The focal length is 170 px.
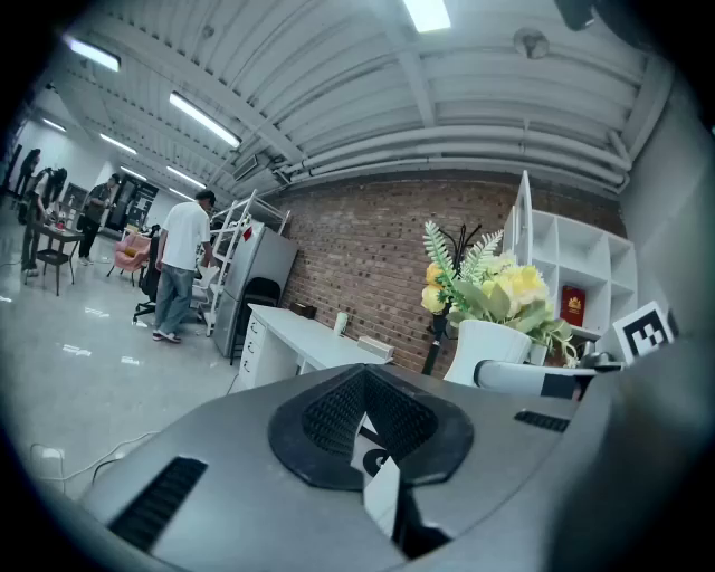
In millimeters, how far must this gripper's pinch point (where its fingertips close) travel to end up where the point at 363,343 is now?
1149

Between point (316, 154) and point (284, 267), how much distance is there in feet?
5.66

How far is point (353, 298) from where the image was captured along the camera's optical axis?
151.7 centimetres

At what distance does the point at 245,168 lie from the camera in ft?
7.57

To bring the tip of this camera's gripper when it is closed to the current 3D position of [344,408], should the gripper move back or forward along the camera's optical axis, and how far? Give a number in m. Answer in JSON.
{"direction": "back", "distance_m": 0.028}

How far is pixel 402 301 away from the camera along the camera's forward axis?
129.2 cm

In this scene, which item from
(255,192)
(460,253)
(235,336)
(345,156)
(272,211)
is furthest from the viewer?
(272,211)

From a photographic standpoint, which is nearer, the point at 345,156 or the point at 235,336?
the point at 235,336

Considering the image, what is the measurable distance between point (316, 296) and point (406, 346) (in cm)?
102.8

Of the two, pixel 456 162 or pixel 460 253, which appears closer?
pixel 460 253

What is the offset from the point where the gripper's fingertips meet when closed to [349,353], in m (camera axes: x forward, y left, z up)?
(0.935, 0.072, -0.397)

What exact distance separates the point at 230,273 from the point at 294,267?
77.5 cm

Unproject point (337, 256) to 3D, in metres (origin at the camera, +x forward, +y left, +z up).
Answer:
(1.720, 0.217, 0.289)

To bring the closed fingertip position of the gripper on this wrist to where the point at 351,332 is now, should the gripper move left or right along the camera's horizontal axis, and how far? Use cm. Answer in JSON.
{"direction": "left", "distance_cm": 7.5}

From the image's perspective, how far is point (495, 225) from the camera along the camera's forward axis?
1040mm

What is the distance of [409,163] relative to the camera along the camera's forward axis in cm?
140.2

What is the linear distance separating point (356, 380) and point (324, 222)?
2.06m

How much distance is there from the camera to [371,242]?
1.55m

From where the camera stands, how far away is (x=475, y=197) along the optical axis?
3.778 ft

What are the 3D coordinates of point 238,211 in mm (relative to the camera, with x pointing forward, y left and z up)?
(2359, 2027, 1224)

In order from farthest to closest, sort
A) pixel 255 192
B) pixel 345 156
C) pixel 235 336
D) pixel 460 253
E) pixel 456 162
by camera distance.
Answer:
pixel 255 192
pixel 345 156
pixel 235 336
pixel 456 162
pixel 460 253

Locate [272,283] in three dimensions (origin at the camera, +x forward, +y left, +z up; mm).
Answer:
(1770, 975, 12)

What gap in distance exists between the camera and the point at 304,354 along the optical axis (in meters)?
0.88

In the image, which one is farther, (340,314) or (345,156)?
(345,156)

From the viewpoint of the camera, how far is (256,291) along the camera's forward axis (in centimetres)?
163.8

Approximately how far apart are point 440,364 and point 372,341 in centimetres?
52.1

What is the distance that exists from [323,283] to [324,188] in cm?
139.0
